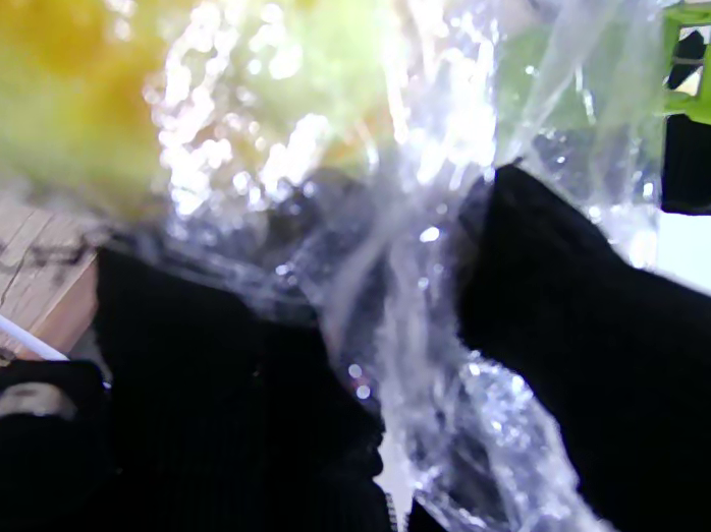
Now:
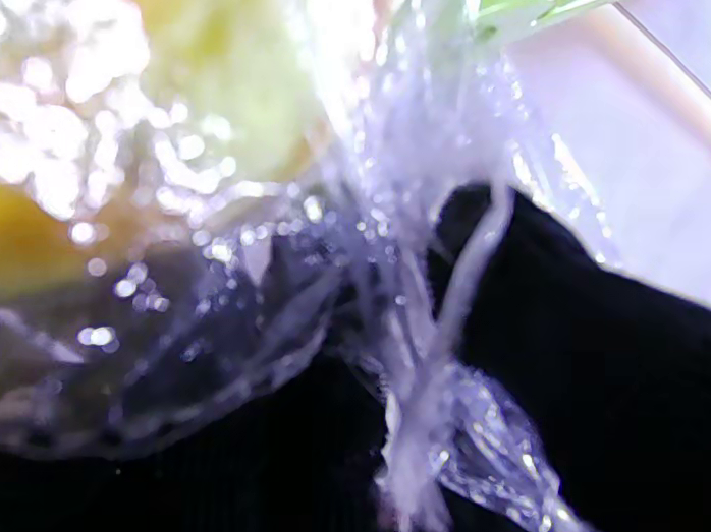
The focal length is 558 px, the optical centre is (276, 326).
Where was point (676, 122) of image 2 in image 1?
out of view
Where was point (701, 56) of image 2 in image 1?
out of view
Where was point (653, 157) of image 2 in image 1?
out of view
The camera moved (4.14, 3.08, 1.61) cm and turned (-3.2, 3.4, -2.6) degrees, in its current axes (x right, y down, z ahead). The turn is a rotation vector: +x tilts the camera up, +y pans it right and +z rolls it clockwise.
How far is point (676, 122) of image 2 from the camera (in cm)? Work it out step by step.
Same point in image 1: out of view, so can't triangulate
Depth ≈ 82.9 cm
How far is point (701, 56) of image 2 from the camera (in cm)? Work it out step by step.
Same point in image 1: out of view, so can't triangulate
Depth ≈ 86.9 cm
